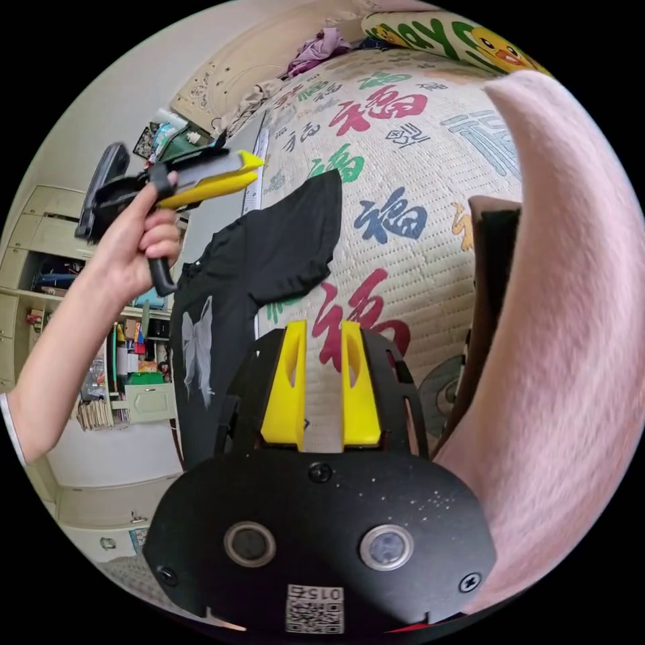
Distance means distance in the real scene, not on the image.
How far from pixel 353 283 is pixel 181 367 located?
53.4 cm

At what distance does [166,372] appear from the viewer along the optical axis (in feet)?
6.26

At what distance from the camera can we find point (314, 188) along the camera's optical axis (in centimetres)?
24.0

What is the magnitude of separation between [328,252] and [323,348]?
0.373ft

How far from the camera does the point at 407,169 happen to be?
16.5cm

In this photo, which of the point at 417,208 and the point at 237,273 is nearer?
the point at 417,208

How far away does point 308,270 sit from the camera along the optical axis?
230 mm

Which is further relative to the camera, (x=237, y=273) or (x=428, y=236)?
(x=237, y=273)

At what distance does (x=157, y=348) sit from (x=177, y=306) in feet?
7.06

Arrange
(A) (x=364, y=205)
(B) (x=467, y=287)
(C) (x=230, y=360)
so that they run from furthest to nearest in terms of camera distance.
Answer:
(C) (x=230, y=360)
(A) (x=364, y=205)
(B) (x=467, y=287)

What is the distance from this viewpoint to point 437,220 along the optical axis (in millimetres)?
148

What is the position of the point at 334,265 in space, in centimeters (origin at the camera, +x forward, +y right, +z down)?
(21.3, 1.3, -7.4)

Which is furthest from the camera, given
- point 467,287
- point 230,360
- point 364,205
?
point 230,360

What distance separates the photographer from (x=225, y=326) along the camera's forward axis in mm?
321

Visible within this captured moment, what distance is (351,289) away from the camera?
0.20 meters

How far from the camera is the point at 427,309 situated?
15.3 centimetres

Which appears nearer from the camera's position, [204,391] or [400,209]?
[400,209]

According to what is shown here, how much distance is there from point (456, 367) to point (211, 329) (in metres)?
0.41

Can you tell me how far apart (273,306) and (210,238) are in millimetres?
367

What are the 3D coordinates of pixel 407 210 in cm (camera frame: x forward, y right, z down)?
(16.6, 8.8, -12.5)

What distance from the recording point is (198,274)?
0.43 meters

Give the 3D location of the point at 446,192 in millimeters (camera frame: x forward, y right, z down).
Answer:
(141, 127, -141)

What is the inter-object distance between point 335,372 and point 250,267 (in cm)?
23.0
